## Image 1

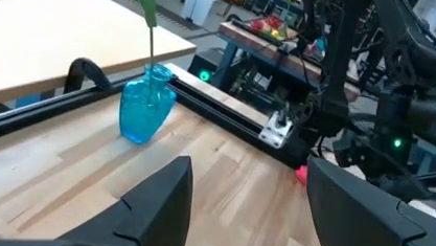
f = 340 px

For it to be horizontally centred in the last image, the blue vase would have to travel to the right.
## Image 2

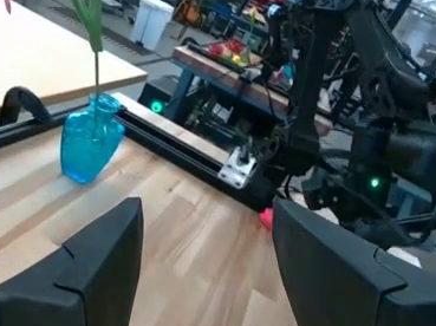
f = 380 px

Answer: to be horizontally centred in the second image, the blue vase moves right.
